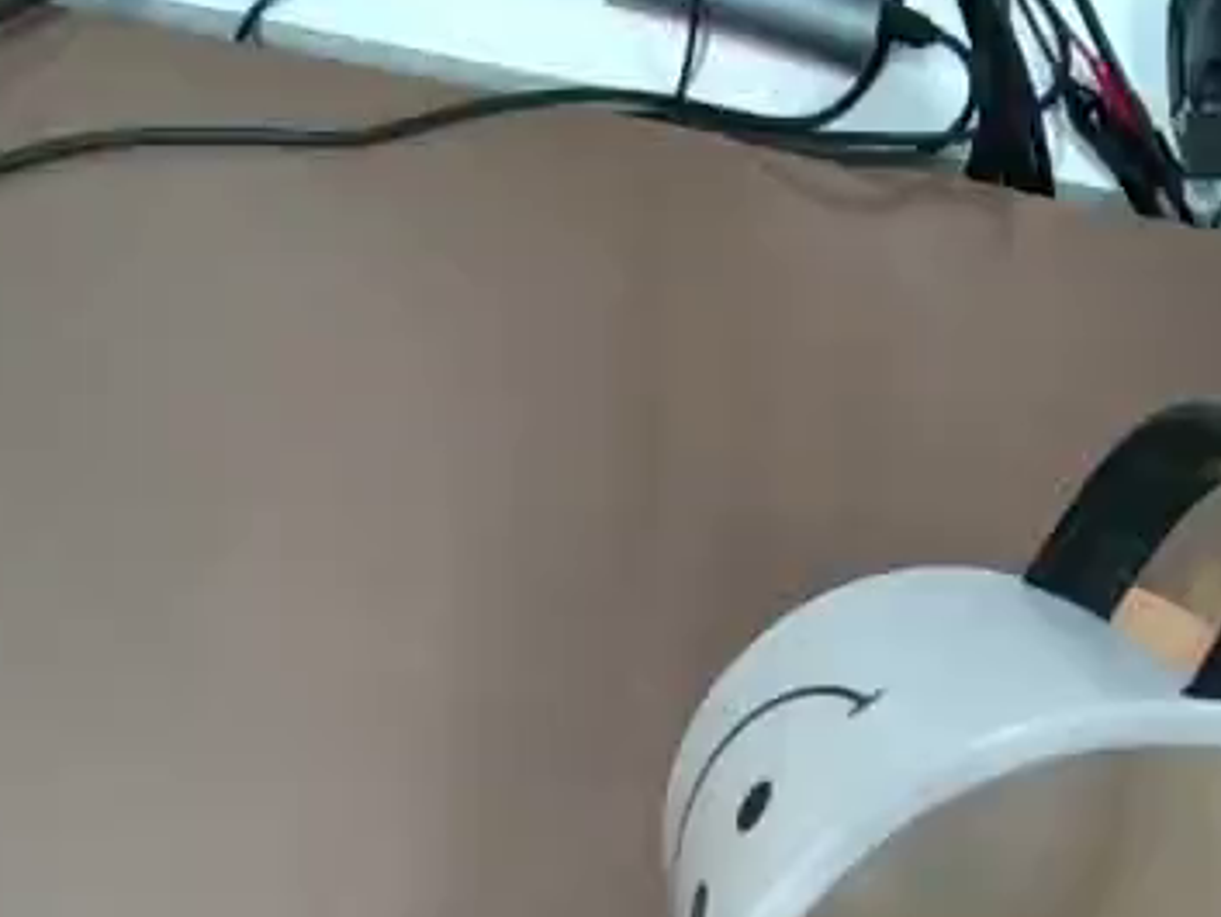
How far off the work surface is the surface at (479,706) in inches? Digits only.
0.0
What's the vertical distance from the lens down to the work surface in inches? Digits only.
15.7
